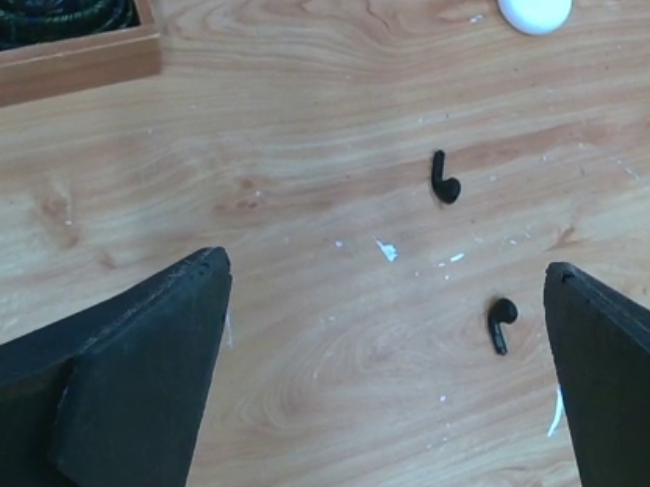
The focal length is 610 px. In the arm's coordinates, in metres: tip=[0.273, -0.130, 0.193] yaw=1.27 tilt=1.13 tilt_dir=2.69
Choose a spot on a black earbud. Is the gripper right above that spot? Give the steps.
Black earbud: at (502, 312)
Going straight down, the gripper lands at: (281, 305)
Offset right in the picture ~ 0.126 m
Offset up in the picture ~ 0.000 m
Picture right, in the arm's axes = (cos(yaw), sin(yaw)) = (cos(1.27), sin(1.27)) = (0.296, 0.955)
Picture up, in the arm's axes = (-sin(yaw), cos(yaw)) = (-0.955, 0.296)
Move = offset right * picture right + offset up * picture up = 0.126 * (0.296, 0.955) + 0.000 * (-0.955, 0.296) = (0.037, 0.120) m
Target = tip + move = (0.273, -0.130) + (0.037, 0.120) = (0.310, -0.010) m
Length of the move = sqrt(0.037**2 + 0.120**2) = 0.126 m
Lined up (within 0.02 m)? 0.126 >= 0.02, so no
